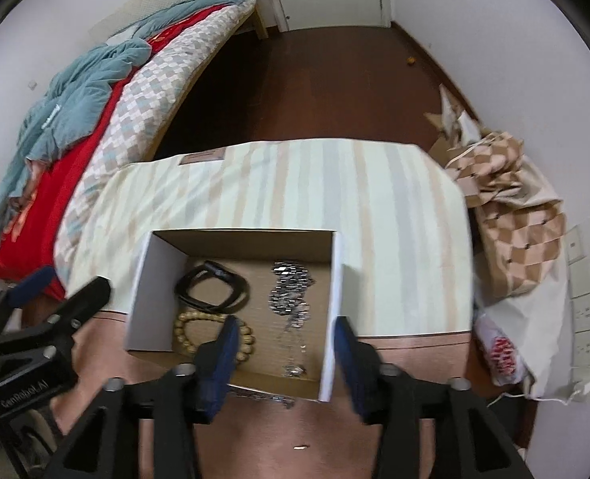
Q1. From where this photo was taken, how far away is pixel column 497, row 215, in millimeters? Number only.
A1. 478

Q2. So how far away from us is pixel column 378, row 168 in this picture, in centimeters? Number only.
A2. 26.9

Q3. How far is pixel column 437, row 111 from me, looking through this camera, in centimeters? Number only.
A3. 89.6

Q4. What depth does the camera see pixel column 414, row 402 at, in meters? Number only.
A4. 0.056

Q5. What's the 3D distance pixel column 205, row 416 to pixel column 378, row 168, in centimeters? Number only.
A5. 28.1

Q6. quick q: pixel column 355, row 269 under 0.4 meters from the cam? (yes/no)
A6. yes

